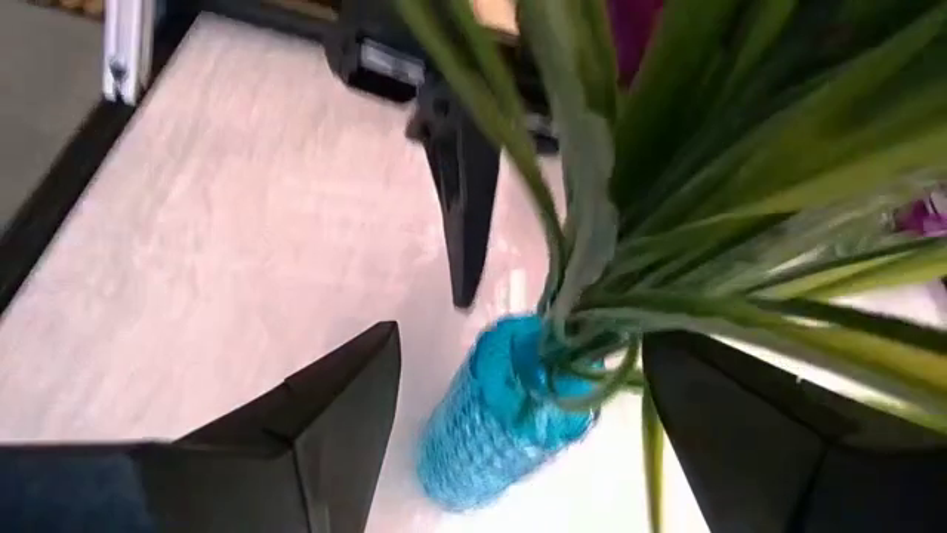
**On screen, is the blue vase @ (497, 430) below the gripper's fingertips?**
yes

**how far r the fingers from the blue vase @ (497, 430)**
roughly 2.9 in

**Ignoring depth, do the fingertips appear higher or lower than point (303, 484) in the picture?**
higher

